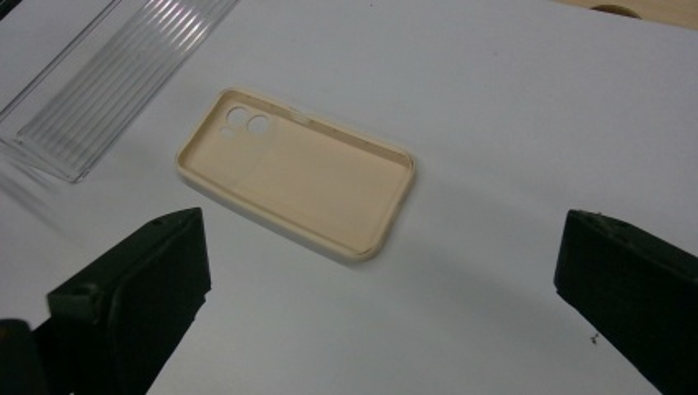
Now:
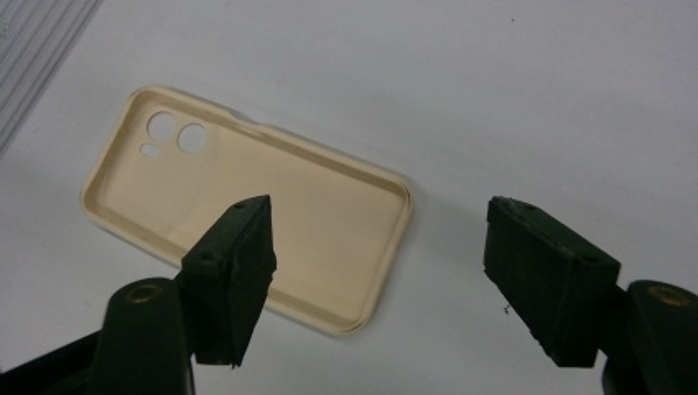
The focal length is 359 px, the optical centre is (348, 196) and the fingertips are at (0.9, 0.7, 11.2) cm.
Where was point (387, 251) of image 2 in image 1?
[391, 205]
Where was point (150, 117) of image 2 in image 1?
[230, 110]
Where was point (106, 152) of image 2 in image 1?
[197, 129]
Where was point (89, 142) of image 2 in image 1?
[185, 124]
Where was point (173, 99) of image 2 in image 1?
[249, 97]
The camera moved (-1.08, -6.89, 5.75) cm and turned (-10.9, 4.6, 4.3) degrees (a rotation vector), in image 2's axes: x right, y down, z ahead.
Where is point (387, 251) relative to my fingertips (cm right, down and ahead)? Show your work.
Same point in image 1: (391, 205)
Lens distortion: small
Corrected for the turn = (391, 205) rotated by (10.9, -4.6, -4.3) degrees = (360, 134)
Parallax in y = 134 - 251 = -117 px
Pixels from centre = 134 - 196 = -62 px
Depth = (focal length * move down - pixels from centre * move ahead) / parallax = (359 * (-6.89) - (-62) * 5.75) / (-117) = (-2473.51 - (-356.5)) / (-117) = -2117.01 / (-117) = 18.1 cm
Right of the camera = (x - centre x) * depth / focal length = (387 - 348) * 18.1 / 359 = 2.0 cm
Down from the camera = (y - centre y) * depth / focal length = (251 - 196) * 18.1 / 359 = 2.8 cm
Offset = (right, down, depth) - fingertips = (2.0, 2.8, 18.1) - (0.9, 0.7, 11.2) = (1.1, 2.1, 6.9) cm
Would closing now pinch that exact spot? no
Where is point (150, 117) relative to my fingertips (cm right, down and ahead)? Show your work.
Same point in image 1: (230, 110)
Lens distortion: small
Corrected for the turn = (230, 110) rotated by (10.9, -4.6, -4.3) degrees = (178, 41)
Parallax in y = 41 - 117 = -76 px
Pixels from centre = 41 - 196 = -155 px
Depth = (focal length * move down - pixels from centre * move ahead) / parallax = (359 * (-6.89) - (-155) * 5.75) / (-76) = (-2473.51 - (-891.25)) / (-76) = -1582.26 / (-76) = 20.8 cm
Right of the camera = (x - centre x) * depth / focal length = (150 - 348) * 20.8 / 359 = -11.5 cm
Down from the camera = (y - centre y) * depth / focal length = (117 - 196) * 20.8 / 359 = -4.6 cm
Offset = (right, down, depth) - fingertips = (-11.5, -4.6, 20.8) - (0.9, 0.7, 11.2) = (-12.4, -5.3, 9.6) cm
Would closing now pinch that exact spot? no
